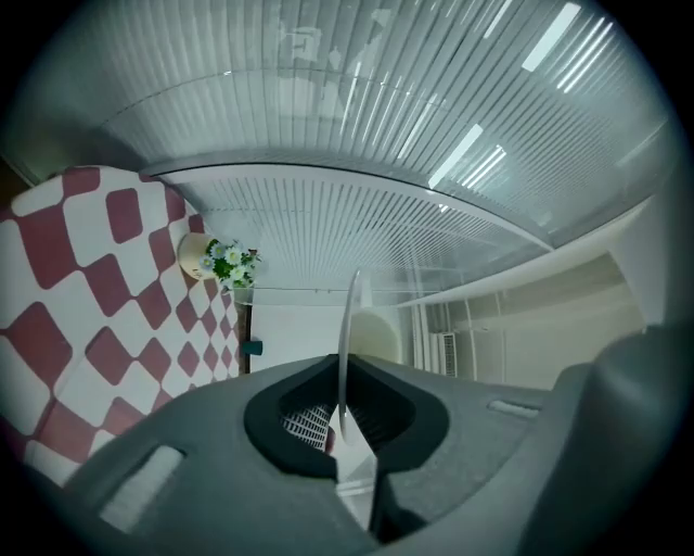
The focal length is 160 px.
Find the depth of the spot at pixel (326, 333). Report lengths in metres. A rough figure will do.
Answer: 2.46 metres or so.
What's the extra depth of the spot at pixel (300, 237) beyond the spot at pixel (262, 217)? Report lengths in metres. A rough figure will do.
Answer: By about 0.12 metres.
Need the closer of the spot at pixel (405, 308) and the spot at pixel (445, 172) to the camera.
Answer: Pretty sure it's the spot at pixel (445, 172).
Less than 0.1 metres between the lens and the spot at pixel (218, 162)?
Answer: no
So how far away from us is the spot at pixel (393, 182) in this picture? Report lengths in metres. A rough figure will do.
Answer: 0.33 metres, roughly.
